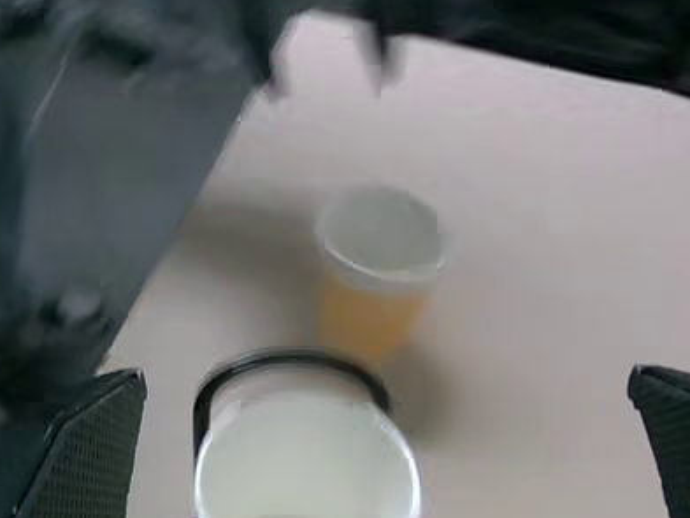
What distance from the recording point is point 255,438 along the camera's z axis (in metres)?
0.243

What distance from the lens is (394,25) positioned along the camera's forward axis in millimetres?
345

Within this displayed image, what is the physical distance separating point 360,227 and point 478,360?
0.105m

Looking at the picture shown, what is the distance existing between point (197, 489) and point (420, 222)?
211mm

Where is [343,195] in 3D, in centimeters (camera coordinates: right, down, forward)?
(-0.1, -3.2, 37.9)

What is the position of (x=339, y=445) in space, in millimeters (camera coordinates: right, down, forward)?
(-2, 68, 250)

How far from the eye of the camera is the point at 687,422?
0.089 metres

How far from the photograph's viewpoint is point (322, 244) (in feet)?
1.141

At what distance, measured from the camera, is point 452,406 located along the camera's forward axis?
1.252 feet

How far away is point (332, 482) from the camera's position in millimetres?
259

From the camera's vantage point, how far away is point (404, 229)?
39.1 cm

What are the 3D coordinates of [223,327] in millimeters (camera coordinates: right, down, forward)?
(-71, 41, 405)

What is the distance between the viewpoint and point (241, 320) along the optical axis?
411mm

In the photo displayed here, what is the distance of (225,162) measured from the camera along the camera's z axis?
0.531 metres
